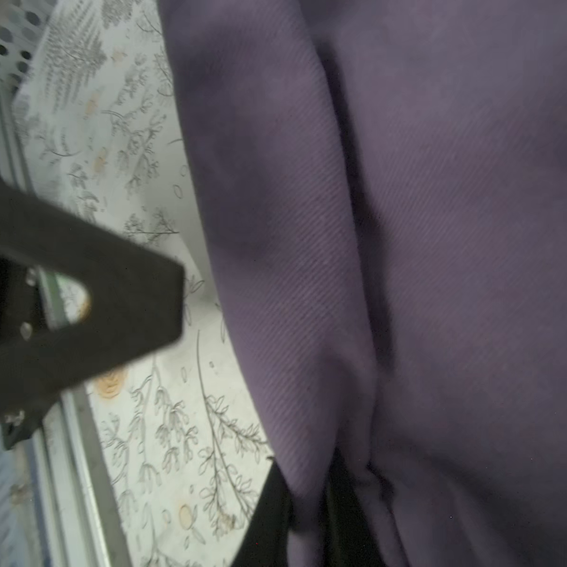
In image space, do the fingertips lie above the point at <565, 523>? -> yes
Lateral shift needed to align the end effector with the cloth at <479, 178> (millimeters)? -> right: 42 millimeters
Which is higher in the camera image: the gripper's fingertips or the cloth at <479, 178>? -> the cloth at <479, 178>
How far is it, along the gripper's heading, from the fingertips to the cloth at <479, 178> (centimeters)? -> 2.0 centimeters
